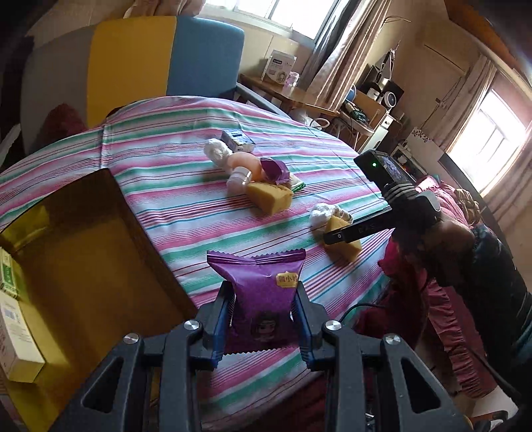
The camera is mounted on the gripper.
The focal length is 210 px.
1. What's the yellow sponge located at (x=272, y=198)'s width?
5.1 centimeters
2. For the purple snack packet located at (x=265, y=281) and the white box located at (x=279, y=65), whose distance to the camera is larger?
the white box
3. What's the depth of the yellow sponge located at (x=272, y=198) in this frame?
31.8 centimeters
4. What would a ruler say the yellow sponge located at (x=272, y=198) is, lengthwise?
7.6 centimeters
